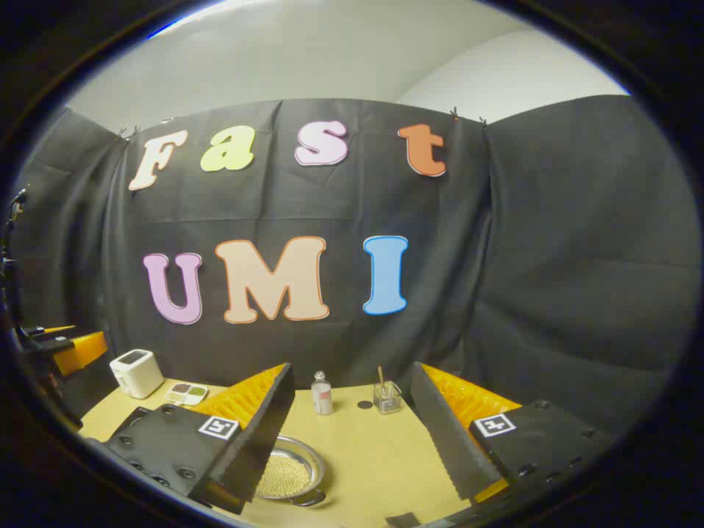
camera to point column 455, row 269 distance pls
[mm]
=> About 849 millimeters.
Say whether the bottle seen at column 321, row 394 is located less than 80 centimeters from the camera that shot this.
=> yes
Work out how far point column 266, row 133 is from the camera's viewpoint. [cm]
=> I'd estimate 73.0 centimeters.
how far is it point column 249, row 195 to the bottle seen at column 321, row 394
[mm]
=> Estimated: 770 millimeters.
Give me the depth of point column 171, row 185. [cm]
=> It's roughly 68.4 centimeters from the lens.
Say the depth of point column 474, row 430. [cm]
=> Depth: 5.9 centimeters.
